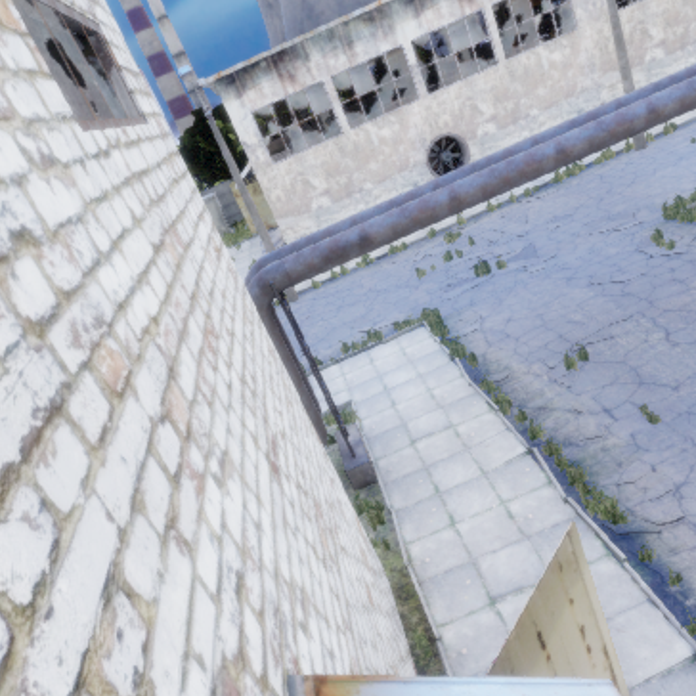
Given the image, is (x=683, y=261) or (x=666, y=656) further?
(x=683, y=261)

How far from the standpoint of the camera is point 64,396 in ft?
7.23

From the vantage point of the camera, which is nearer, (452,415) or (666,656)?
(666,656)

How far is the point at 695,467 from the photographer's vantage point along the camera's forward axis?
10.7 meters

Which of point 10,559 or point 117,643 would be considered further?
point 117,643

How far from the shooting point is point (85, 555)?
6.28 feet

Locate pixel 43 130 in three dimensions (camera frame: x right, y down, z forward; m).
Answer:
(-1.62, -1.15, 3.16)

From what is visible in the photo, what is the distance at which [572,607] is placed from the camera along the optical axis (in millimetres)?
5078

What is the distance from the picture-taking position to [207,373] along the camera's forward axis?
444 cm

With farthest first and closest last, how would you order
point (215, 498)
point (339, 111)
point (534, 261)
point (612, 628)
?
1. point (339, 111)
2. point (534, 261)
3. point (612, 628)
4. point (215, 498)

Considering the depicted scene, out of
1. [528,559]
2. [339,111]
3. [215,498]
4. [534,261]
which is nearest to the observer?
[215,498]

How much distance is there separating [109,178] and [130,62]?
3982mm

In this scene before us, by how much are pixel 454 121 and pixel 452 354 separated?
17.4 m

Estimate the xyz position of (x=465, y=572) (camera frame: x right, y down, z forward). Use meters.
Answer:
(1.99, 3.83, 10.59)

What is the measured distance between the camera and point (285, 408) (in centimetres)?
761

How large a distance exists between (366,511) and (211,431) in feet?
31.4

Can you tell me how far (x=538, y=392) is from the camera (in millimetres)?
14352

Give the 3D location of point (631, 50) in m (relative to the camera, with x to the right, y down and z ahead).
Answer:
(13.90, -14.62, 30.28)

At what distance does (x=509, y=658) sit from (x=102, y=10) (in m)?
7.51

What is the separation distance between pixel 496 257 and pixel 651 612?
1581 cm

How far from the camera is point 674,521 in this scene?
984cm

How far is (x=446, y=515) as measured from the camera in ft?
39.3

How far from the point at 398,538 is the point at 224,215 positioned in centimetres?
4296
